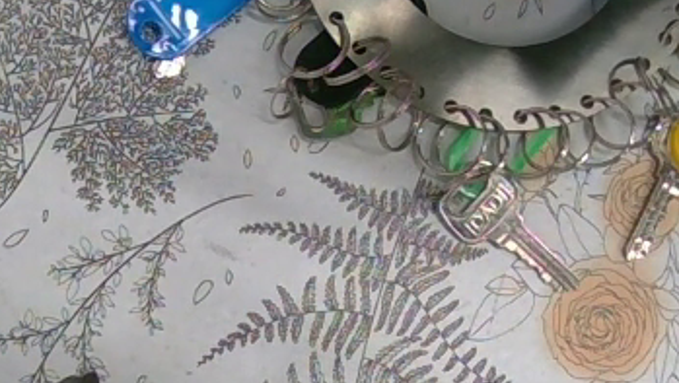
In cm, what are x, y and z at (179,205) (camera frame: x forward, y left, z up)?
(26.0, 5.0, -0.5)

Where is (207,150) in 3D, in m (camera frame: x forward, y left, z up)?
(0.264, 0.042, 0.012)

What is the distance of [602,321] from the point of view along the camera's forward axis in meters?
0.273

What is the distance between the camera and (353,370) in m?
0.260

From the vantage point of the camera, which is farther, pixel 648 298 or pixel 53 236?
pixel 648 298

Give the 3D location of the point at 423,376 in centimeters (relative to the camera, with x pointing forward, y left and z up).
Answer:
(26.3, -2.6, -5.9)

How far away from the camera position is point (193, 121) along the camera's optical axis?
0.264 metres

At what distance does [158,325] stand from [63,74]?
83 millimetres

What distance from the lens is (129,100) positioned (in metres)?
0.262

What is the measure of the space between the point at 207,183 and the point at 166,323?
0.045 m

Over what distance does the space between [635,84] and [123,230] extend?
17.1 centimetres

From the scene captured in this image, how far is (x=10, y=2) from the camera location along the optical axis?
0.261m

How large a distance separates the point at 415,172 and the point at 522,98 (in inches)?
1.65

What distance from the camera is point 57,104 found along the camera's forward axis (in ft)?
0.851

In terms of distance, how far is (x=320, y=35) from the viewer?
270 millimetres

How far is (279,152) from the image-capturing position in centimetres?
26.7

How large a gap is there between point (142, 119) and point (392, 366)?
110mm

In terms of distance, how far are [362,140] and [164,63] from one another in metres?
0.066

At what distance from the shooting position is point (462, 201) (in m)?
0.272
